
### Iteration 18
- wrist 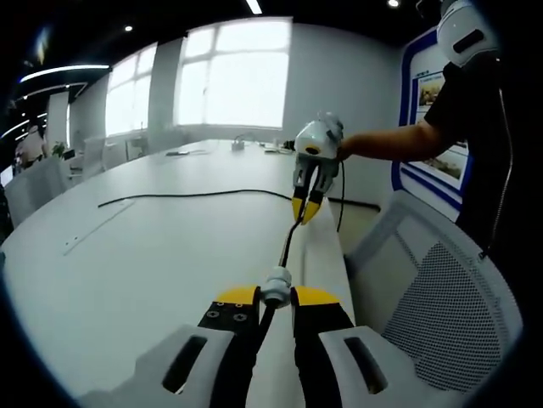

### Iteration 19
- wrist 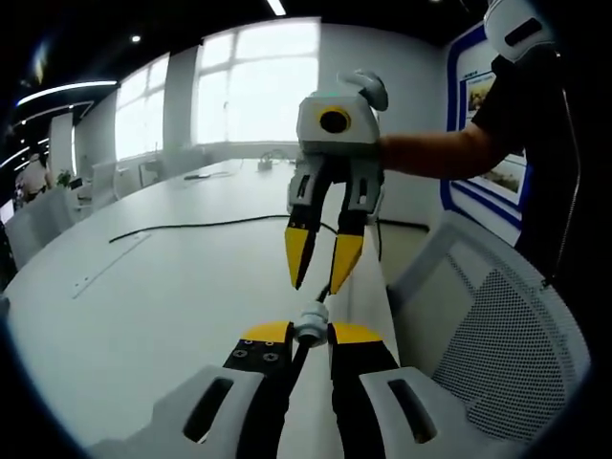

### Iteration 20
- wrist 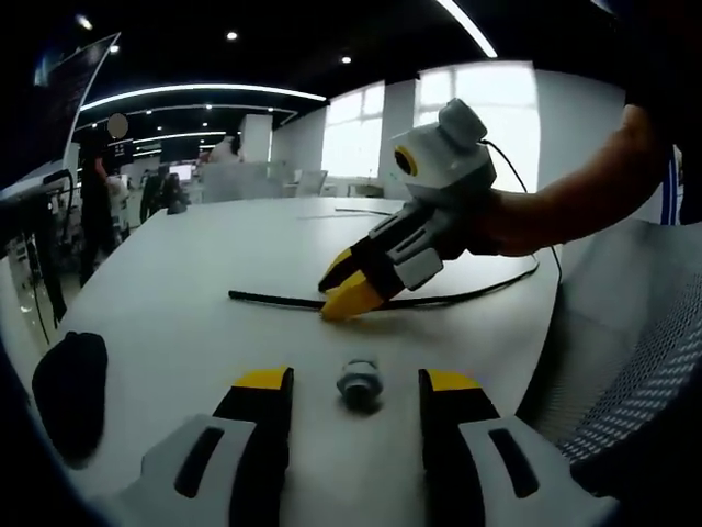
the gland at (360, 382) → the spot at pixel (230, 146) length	3.21 meters
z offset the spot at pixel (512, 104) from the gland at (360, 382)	1.57 meters
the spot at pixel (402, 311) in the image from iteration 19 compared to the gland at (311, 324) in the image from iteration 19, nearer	the gland at (311, 324) in the image from iteration 19
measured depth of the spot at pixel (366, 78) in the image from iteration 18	1.66 meters
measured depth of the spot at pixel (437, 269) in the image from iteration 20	0.17 meters
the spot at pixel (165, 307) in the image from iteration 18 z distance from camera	0.18 meters
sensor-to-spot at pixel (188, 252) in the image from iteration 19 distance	0.37 meters
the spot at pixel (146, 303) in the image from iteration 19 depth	0.23 meters
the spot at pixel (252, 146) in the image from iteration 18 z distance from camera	1.54 meters
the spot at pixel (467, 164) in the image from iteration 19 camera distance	0.27 meters
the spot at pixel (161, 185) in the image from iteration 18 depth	0.56 meters
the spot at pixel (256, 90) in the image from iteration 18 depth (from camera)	2.04 meters
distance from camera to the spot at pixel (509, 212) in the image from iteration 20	0.16 meters
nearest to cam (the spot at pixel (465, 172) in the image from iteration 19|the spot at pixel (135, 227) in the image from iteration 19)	the spot at pixel (465, 172) in the image from iteration 19
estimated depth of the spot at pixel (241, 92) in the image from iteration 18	2.08 meters
